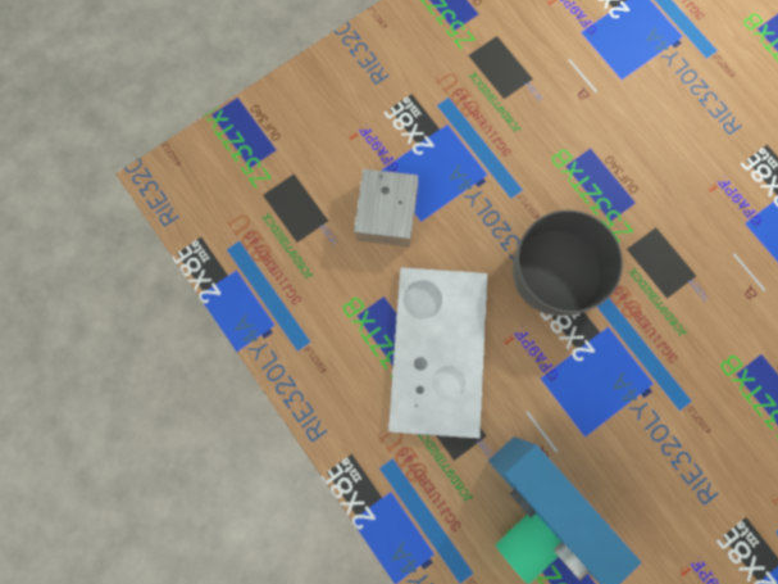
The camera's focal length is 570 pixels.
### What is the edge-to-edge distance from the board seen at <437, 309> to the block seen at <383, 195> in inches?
around 1.1 inches

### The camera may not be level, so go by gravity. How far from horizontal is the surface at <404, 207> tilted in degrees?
around 2°

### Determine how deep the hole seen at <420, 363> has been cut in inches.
around 0.4 inches

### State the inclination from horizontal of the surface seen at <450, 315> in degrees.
around 0°

